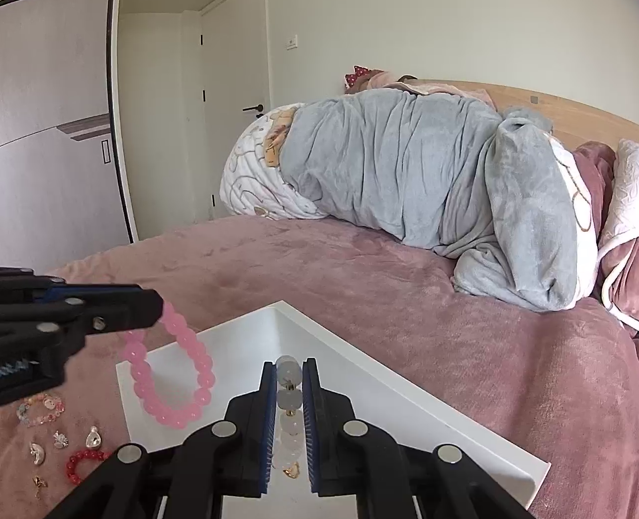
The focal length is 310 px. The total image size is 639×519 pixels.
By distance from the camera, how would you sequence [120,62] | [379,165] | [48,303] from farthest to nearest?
[120,62] > [379,165] > [48,303]

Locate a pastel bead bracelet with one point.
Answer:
(40,408)

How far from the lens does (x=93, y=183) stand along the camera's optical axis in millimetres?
1345

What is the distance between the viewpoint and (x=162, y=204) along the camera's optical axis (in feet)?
7.38

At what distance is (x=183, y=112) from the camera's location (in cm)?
215.8

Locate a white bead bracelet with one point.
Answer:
[290,401]

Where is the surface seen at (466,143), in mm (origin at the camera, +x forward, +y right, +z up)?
(617, 343, 275)

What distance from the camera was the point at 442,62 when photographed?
1.02m

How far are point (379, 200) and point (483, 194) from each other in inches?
10.72

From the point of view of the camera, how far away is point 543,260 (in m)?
0.41

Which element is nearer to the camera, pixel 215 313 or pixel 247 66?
pixel 215 313

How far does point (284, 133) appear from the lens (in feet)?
2.78

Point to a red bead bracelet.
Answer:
(85, 463)

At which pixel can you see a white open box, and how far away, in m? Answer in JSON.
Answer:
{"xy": [341, 344], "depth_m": 0.244}

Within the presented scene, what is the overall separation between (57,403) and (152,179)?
2.27m

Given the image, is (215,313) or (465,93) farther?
(465,93)

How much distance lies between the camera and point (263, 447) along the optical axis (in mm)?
70

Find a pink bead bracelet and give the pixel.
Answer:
(172,369)

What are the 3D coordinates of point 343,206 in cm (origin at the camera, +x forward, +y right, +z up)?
(81.2, 6.5, 14.2)

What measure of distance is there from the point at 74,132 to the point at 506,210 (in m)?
1.91

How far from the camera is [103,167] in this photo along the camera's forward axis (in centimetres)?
137.1

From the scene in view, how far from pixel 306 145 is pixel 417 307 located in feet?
1.79
